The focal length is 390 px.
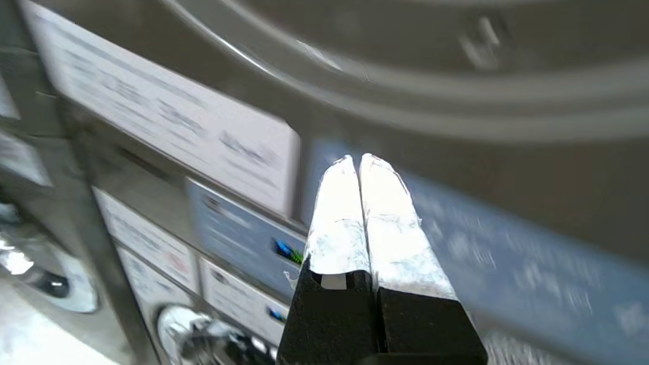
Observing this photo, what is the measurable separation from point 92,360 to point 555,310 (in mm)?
1419

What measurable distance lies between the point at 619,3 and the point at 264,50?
19.1 centimetres

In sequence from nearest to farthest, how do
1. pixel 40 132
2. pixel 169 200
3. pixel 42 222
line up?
pixel 169 200, pixel 40 132, pixel 42 222

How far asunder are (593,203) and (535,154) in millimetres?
43

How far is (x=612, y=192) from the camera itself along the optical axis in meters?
0.203

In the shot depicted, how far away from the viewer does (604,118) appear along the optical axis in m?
0.185

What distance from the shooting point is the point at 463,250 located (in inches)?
10.56

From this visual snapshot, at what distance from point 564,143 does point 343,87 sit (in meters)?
0.125

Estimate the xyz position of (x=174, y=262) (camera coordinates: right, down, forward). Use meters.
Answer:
(-0.196, 0.104, 0.512)

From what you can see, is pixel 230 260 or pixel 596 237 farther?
pixel 230 260

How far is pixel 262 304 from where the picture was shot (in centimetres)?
45.7

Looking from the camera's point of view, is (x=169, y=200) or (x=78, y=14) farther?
(x=169, y=200)

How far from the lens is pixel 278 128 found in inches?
10.82

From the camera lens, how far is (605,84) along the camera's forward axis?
188 mm

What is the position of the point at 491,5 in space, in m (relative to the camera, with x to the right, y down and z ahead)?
(0.087, -0.093, 0.202)

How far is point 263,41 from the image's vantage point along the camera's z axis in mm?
256

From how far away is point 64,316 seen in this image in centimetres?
110.9
